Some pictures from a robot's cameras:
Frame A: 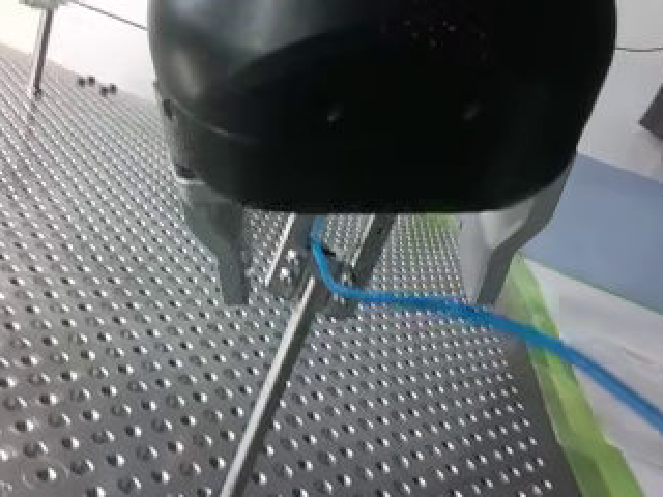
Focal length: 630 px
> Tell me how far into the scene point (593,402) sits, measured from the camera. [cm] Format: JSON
{"answer_cm": 49.5}
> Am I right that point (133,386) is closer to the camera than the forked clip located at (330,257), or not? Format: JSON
{"answer": false}
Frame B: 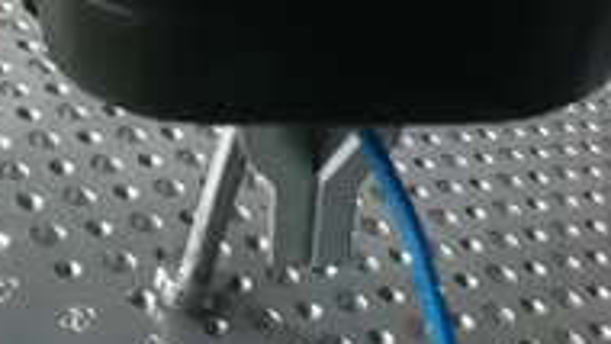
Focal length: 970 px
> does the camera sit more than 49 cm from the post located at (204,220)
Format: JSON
{"answer": false}
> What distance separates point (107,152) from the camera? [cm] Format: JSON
{"answer_cm": 28.8}
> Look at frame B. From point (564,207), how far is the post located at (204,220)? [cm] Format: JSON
{"answer_cm": 15.9}
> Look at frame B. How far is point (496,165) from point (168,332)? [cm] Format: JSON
{"answer_cm": 16.4}
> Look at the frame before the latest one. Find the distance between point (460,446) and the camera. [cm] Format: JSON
{"answer_cm": 36.5}
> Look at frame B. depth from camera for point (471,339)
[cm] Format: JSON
{"answer_cm": 26.4}
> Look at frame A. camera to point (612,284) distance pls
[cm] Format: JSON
{"answer_cm": 91.5}
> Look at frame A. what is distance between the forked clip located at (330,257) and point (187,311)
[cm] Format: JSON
{"answer_cm": 20.5}
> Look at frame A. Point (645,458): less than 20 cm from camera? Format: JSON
{"answer": false}
